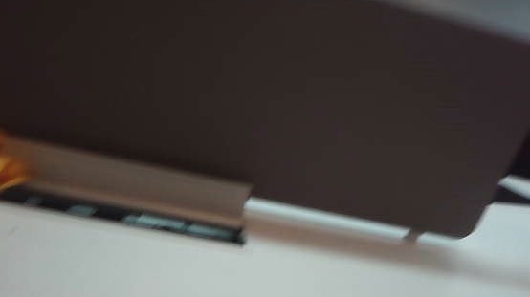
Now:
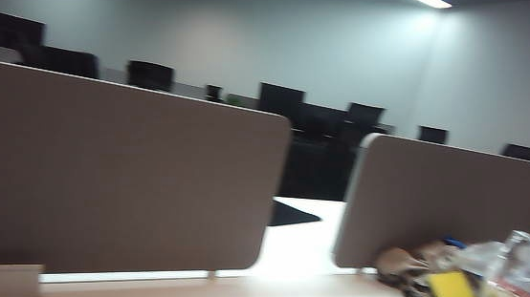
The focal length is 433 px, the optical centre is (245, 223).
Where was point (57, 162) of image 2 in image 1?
[283, 83]
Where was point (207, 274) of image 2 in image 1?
[406, 234]
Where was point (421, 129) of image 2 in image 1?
out of view
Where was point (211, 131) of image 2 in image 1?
[457, 63]
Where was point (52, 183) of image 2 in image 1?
[273, 105]
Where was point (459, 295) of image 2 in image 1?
out of view
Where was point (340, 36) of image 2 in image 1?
out of view
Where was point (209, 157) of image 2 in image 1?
[445, 95]
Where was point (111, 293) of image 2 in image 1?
[307, 231]
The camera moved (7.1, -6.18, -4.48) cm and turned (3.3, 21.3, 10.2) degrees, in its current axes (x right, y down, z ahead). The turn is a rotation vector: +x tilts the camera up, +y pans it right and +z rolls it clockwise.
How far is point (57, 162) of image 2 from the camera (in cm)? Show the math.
Same point in image 1: (283, 83)
Lens distortion: small
Without the rotation = (283, 83) rotated by (-3.3, -21.3, -10.2) degrees = (95, 114)
Shift in y = 114 - 162 = -48 px
Pixels from centre = 114 - 223 = -109 px
Depth = (focal length * move down - pixels from centre * move ahead) / shift = (433 * (-6.18) - (-109) * (-4.48)) / (-48) = (-2675.94 - 488.32) / (-48) = -3164.26 / (-48) = 65.9 cm
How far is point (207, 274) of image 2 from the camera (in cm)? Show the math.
Same point in image 1: (406, 234)
Lens distortion: small
Without the rotation = (406, 234) rotated by (-3.3, -21.3, -10.2) degrees = (241, 245)
Shift in x = 241 - 207 = 34 px
Pixels from centre = 241 - 245 = -4 px
Depth = (focal length * move right - pixels from centre * move ahead) / shift = (433 * 7.1 - (-4) * (-4.48)) / 34 = (3074.3 - 17.92) / 34 = 3056.38 / 34 = 89.9 cm
